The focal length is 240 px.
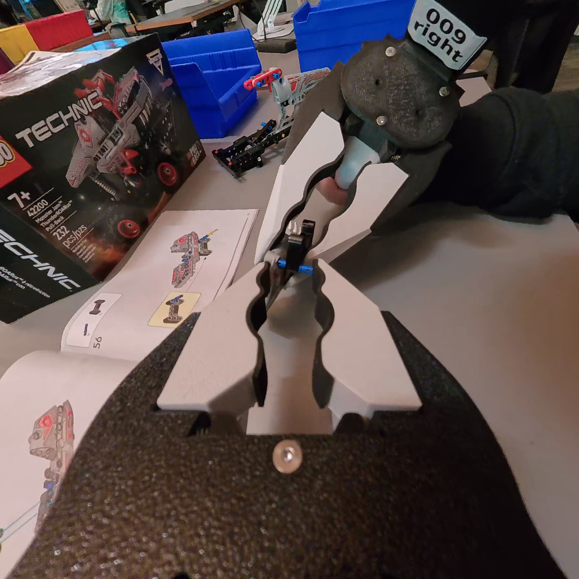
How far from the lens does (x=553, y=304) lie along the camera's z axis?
0.569ft

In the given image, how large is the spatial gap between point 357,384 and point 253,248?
205 mm

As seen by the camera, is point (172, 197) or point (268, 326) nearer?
point (268, 326)

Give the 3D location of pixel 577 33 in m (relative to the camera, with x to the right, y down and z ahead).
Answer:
(2.847, -2.537, 2.405)

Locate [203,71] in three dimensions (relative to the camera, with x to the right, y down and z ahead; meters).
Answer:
(-0.182, -0.463, 0.515)

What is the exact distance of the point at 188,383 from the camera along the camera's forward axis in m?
0.069

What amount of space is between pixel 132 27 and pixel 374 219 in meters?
3.795

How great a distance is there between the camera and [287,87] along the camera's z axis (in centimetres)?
30.9

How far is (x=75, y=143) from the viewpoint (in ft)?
0.707

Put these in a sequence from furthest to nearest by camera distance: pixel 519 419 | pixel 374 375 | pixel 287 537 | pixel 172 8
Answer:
pixel 172 8, pixel 519 419, pixel 374 375, pixel 287 537

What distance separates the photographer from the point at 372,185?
0.151 metres

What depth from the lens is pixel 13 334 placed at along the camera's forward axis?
0.228m

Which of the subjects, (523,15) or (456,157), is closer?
(456,157)

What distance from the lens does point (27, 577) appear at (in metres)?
0.039

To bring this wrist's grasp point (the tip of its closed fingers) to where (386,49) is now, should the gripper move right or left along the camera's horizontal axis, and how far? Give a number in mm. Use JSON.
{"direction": "right", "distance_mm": 59}

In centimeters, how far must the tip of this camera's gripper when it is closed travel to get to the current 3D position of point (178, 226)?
20.3

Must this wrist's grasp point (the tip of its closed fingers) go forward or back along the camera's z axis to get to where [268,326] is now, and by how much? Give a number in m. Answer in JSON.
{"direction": "forward", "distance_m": 0.044}

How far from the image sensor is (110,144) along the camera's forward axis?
0.244 metres

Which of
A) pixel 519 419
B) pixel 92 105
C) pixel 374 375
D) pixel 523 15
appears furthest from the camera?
pixel 523 15

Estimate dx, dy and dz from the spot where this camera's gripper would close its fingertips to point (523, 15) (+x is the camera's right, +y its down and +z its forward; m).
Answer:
(0.605, -0.693, 0.475)

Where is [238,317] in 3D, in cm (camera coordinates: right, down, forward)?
(-1.9, 1.1, 9.3)

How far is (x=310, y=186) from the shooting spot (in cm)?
15.7

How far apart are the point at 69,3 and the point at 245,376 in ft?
20.195

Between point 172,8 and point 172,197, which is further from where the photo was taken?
point 172,8

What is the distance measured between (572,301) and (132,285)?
1.181 ft

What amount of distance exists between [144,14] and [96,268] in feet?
14.694

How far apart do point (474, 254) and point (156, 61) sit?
402 millimetres
